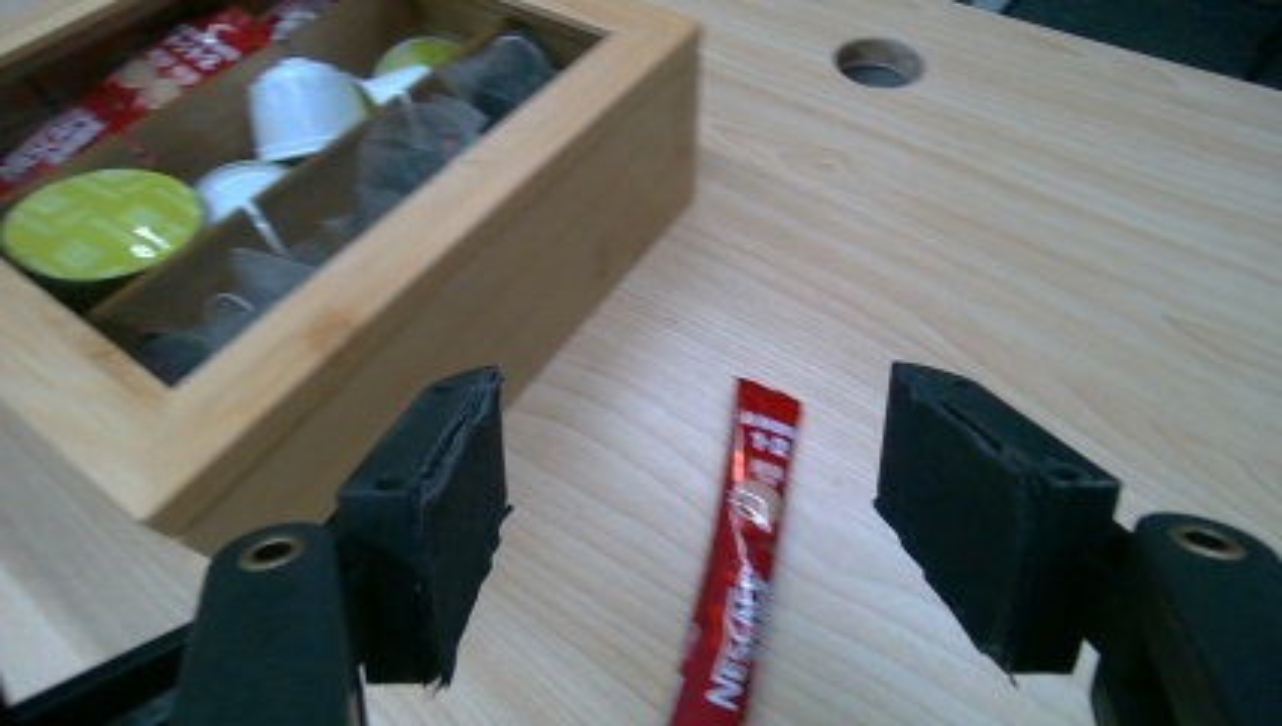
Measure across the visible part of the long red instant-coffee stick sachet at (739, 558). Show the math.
Real size ≈ 2.0 cm
Edge pixels: (710, 553), (773, 565)
Size in the image = √((773 - 710)² + (565 - 553)²) = 64 px
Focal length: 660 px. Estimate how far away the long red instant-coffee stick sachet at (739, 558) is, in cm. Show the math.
Depth = focal length · real size / size in the image = 660 · 2.0 / 64 = 20.6 cm
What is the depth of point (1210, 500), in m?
0.223
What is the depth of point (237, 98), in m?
0.257
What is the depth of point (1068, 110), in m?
0.341
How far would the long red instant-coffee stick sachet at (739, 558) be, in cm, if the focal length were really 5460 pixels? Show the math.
Depth = focal length · real size / size in the image = 5460 · 2.0 / 64 = 170.6 cm
